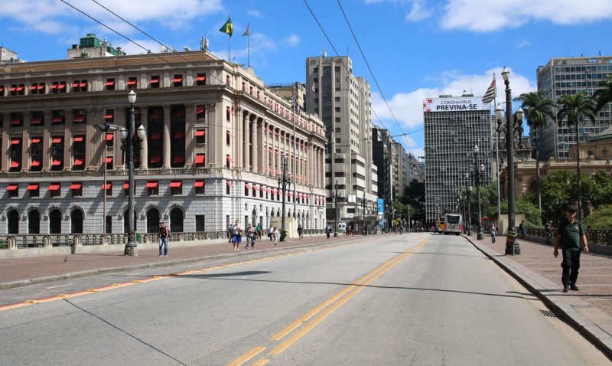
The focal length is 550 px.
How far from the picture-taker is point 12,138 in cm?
7844

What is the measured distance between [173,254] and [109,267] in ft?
37.0

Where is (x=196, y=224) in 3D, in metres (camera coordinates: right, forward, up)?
(-14.22, 72.19, -5.44)

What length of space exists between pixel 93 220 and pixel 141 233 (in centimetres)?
3564

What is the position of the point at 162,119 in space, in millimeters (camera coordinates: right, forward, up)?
(-19516, 75312, 8691)

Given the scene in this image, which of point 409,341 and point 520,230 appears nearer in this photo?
point 409,341

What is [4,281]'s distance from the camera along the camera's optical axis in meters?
15.2

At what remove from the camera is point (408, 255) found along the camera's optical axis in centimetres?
2909

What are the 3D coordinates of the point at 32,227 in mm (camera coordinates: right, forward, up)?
(-38136, 77188, -6241)

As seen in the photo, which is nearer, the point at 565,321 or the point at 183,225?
the point at 565,321

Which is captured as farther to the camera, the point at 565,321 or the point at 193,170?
the point at 193,170

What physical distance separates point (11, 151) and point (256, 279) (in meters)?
74.9

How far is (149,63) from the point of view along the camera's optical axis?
76.3 m

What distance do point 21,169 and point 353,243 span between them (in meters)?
53.0

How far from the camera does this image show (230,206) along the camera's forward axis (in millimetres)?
73562

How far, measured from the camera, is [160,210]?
241 feet

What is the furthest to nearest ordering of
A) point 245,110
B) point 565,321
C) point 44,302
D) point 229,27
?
point 245,110 > point 229,27 > point 44,302 > point 565,321

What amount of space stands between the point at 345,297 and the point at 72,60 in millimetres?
78160

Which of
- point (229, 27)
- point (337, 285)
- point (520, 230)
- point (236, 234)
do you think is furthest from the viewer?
point (229, 27)

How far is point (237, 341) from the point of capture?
7652 mm

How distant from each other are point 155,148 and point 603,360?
73.1m

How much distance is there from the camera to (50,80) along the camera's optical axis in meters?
76.4

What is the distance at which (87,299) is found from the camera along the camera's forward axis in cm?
1196
